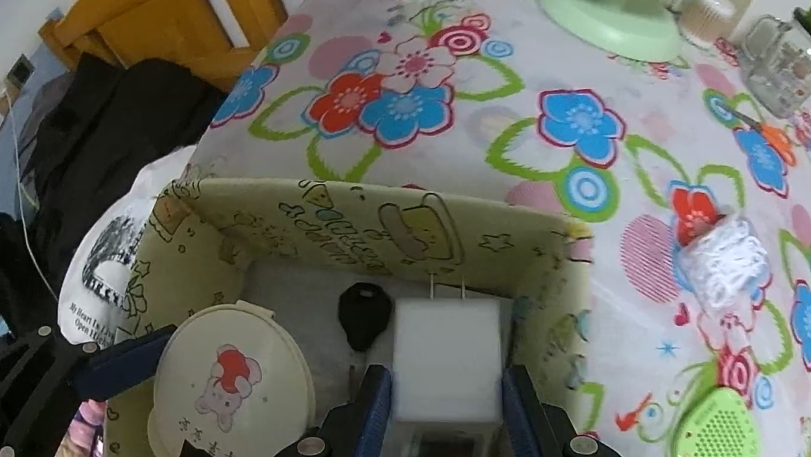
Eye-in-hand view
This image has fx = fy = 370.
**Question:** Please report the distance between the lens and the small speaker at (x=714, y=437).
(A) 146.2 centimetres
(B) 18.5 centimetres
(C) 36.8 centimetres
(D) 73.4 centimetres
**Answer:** (B) 18.5 centimetres

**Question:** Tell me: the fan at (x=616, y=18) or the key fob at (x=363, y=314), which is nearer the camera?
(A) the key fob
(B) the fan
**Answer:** (A) the key fob

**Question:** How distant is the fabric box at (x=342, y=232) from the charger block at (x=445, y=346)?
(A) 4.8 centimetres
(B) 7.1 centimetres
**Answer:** (B) 7.1 centimetres

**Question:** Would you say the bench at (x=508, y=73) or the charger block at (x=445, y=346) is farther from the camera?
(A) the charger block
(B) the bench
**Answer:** (B) the bench

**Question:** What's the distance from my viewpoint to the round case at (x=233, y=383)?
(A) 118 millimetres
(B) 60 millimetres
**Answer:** (A) 118 millimetres

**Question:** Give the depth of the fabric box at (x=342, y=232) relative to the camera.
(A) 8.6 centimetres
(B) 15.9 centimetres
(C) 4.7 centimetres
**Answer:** (B) 15.9 centimetres

